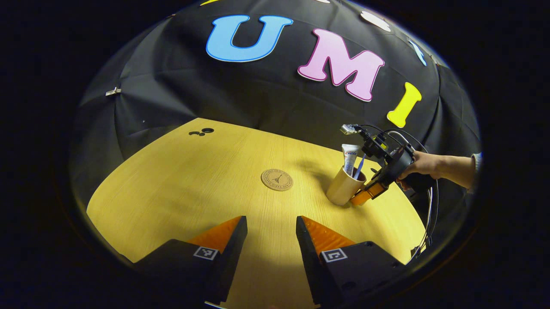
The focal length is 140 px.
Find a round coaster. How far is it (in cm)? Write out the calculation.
Pixel: (277, 181)
Opposite edges: (261, 180), (292, 180)
Span in the image = 292 − 261 = 31 px
Real span ≈ 8.9 cm
Depth = focal length × real span ÷ span in the image = 140 × 8.9 ÷ 31 = 40.2 cm
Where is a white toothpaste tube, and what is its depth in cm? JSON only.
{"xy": [350, 149], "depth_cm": 32.1}
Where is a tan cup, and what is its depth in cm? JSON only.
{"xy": [344, 186], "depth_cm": 30.6}
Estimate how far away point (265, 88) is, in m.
0.490
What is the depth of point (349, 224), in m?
0.271
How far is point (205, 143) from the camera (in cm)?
44.4
